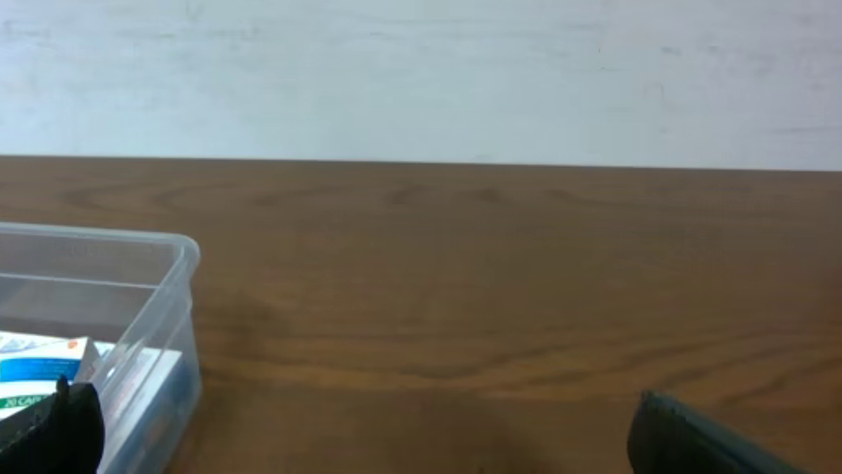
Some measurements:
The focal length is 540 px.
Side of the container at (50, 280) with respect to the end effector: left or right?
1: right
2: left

2: left

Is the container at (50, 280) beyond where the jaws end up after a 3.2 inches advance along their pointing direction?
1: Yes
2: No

1: Yes

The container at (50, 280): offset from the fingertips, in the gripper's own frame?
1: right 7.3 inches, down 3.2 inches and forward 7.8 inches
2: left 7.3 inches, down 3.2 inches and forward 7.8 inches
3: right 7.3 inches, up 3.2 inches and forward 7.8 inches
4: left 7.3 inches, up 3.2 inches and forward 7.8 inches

2: left 7.3 inches, down 3.2 inches and forward 7.8 inches

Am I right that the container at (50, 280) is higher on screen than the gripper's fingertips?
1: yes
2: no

1: yes

